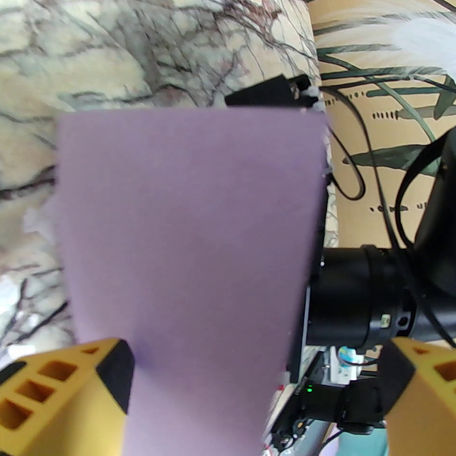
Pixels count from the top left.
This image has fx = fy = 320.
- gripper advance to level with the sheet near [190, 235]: 1.6 cm
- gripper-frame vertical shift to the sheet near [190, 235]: Up 3.2 cm
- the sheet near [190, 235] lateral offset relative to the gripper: Left 1.3 cm
